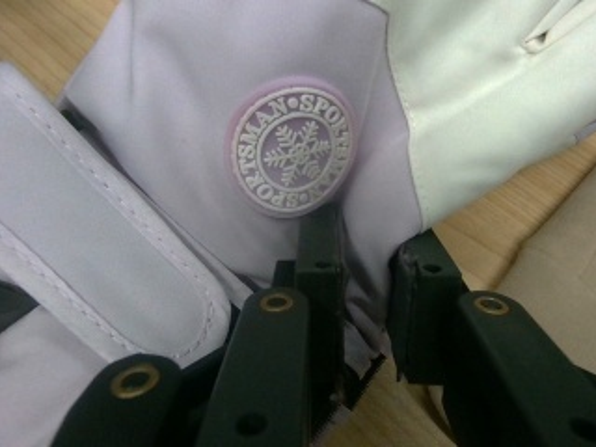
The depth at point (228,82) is 3 inches.
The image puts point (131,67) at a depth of 3 inches.
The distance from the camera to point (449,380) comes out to 3 inches.
